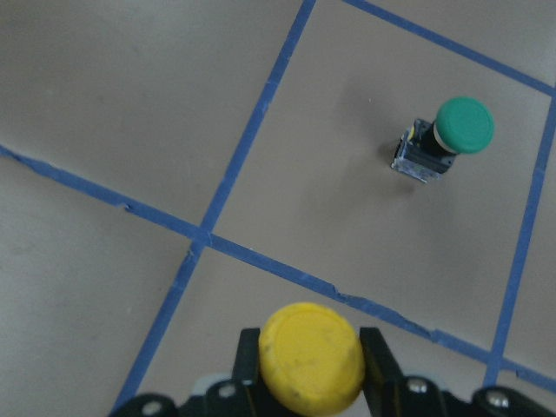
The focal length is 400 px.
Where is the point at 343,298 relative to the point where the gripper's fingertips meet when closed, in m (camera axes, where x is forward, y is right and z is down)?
(0.140, 0.036, 0.009)

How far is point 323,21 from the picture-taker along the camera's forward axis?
0.343m

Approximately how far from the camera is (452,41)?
1.167 ft

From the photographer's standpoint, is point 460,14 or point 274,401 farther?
point 460,14

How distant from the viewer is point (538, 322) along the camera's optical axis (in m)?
0.315

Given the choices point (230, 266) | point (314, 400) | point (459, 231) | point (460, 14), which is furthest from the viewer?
point (460, 14)

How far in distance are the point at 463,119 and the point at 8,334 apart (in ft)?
1.078

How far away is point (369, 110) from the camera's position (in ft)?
1.091

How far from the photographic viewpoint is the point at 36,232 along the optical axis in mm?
283

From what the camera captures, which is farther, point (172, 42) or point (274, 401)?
point (172, 42)

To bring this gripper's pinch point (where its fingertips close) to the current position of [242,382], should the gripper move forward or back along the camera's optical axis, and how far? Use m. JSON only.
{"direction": "back", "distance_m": 0.041}

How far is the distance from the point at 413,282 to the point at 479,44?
0.222 metres

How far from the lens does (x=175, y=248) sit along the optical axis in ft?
0.958

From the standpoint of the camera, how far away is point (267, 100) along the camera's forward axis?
32.3 centimetres

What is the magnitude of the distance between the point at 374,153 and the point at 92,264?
228 mm

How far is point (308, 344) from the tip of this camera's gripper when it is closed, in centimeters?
2.4

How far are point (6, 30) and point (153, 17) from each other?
4.38 inches

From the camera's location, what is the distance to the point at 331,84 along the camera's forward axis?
33.3 cm

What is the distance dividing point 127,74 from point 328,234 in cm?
19.9

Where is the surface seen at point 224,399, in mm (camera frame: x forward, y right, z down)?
(109, -15, 51)

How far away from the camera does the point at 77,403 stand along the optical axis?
10.43 inches

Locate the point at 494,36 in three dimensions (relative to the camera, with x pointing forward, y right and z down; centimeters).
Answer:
(36.2, 19.3, -15.5)

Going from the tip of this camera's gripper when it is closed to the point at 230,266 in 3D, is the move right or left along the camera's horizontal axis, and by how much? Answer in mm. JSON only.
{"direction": "left", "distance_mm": 48}

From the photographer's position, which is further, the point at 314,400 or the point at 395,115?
the point at 395,115

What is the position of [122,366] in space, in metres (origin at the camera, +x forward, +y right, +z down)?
(0.273, -0.107, 0.107)

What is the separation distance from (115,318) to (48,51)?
0.209m

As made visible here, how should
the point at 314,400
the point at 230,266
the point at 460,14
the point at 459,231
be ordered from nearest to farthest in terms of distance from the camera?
the point at 314,400
the point at 230,266
the point at 459,231
the point at 460,14
